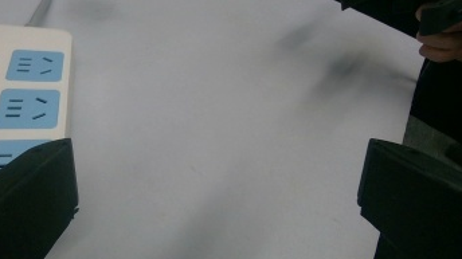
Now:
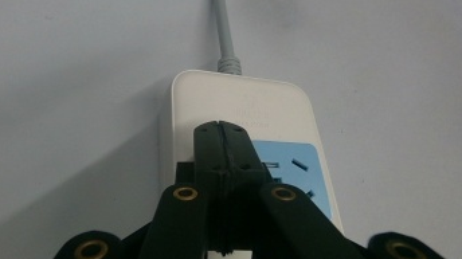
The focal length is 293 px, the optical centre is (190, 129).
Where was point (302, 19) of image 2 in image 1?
[115, 15]
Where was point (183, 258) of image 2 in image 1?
on the gripper
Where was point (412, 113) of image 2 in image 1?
[195, 58]
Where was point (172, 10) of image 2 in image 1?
[11, 14]
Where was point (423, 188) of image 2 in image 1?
[189, 94]
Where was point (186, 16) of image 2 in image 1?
[20, 17]
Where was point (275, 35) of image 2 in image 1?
[89, 23]
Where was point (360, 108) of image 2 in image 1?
[147, 55]
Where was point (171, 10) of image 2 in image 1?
[10, 14]
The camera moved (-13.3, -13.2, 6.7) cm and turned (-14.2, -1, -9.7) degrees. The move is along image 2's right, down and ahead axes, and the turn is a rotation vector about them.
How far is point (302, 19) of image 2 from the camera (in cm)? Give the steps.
In image 1: (115, 15)
Lens distortion: small
Without the rotation = (115, 15) rotated by (14.2, 1, 9.7) degrees = (140, -92)
Parallax in x = 140 − 302 = -162 px
Pixels from centre = 140 − 190 = -50 px
Depth = (focal length × move right − pixels from centre × move ahead) / parallax = (293 × (-13.3) − (-50) × 6.7) / (-162) = (-3896.9 − (-335)) / (-162) = -3561.9 / (-162) = 22.0 cm
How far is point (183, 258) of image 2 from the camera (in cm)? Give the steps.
In image 1: it moves with the camera, so can't triangulate
Estimated depth ≈ 5.4 cm
